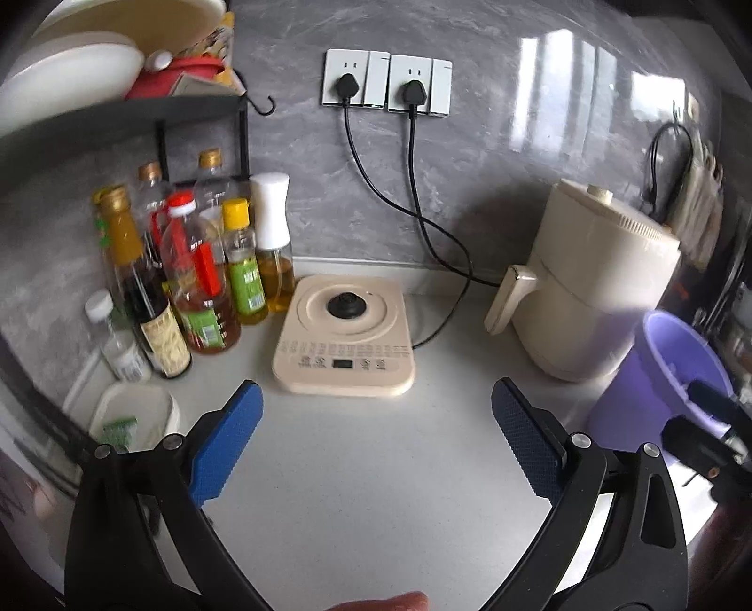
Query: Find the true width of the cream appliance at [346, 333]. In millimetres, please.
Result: 169 mm
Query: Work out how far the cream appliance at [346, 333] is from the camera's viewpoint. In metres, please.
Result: 0.38 m
